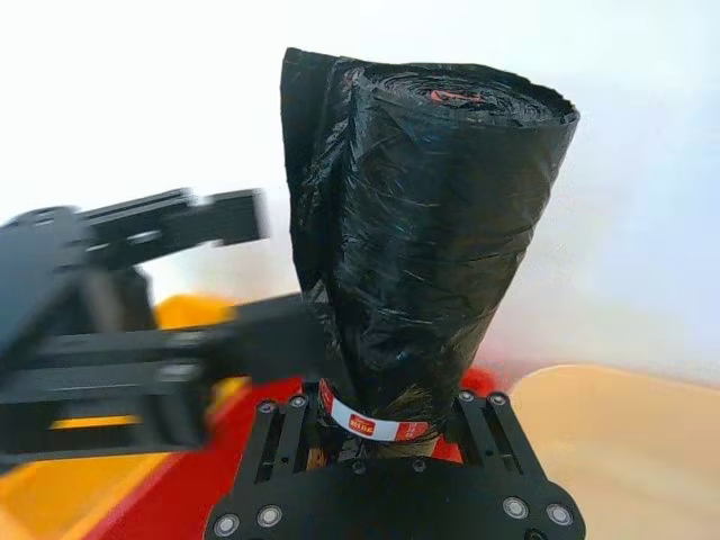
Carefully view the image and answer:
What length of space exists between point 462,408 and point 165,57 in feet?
1.230

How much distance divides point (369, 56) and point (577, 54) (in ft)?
0.413

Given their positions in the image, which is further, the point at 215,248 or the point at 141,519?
the point at 215,248

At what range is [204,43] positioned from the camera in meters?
0.344

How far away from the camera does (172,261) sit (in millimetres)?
512

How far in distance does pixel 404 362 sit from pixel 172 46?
367 mm

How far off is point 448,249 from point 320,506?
6.6 centimetres

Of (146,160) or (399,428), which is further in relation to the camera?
(146,160)

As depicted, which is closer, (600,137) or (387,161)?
(387,161)

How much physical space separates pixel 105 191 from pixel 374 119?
0.525 metres

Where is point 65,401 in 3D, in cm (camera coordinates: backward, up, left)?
(-8.4, -2.5, 5.7)

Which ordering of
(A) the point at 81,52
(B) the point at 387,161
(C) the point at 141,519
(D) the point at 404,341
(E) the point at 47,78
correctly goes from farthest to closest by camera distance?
(E) the point at 47,78 > (A) the point at 81,52 > (C) the point at 141,519 > (D) the point at 404,341 > (B) the point at 387,161

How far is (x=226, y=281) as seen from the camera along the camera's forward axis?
48.2cm

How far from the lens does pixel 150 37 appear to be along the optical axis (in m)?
0.367

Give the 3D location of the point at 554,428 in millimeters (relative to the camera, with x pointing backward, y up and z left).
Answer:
(-334, -121, -146)

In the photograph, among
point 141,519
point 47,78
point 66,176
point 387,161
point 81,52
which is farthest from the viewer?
point 66,176

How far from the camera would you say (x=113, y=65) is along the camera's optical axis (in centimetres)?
40.3

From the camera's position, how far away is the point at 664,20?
0.213m

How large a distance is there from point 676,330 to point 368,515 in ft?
0.897

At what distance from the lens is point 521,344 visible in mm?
343

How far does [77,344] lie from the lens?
0.284 feet

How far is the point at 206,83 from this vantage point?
0.363 metres

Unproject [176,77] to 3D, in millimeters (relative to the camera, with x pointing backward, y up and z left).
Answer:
(-374, 165, 159)
